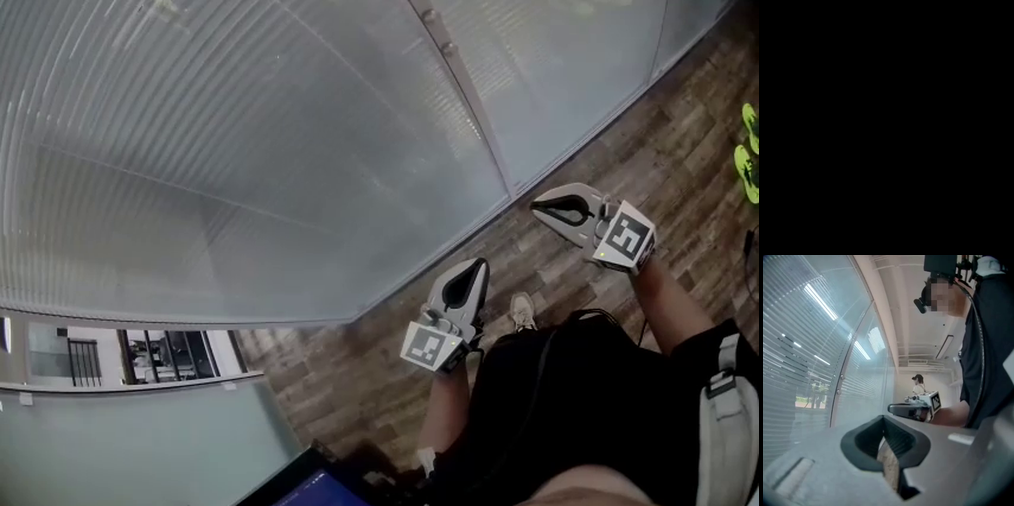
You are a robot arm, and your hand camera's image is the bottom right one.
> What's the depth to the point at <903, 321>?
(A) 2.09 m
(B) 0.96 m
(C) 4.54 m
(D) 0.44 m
(A) 2.09 m
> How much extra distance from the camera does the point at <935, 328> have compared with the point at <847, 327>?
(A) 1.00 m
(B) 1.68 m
(B) 1.68 m
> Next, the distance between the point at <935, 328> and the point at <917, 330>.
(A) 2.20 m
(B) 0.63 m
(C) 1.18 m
(B) 0.63 m
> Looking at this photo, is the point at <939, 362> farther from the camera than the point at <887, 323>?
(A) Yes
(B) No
(A) Yes
